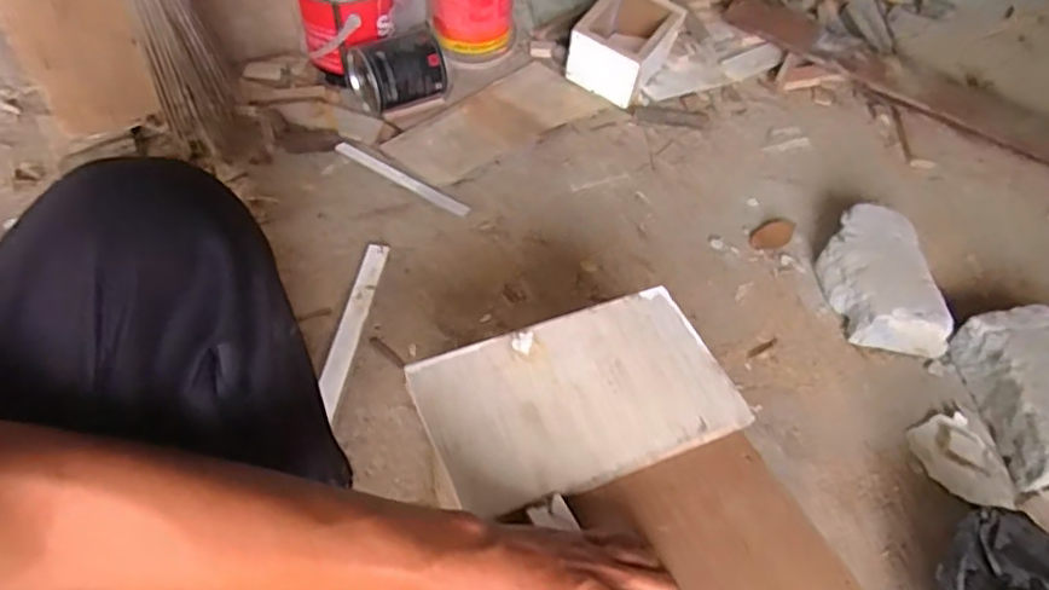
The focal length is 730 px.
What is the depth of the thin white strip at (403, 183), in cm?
108.1
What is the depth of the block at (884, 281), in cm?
95.8
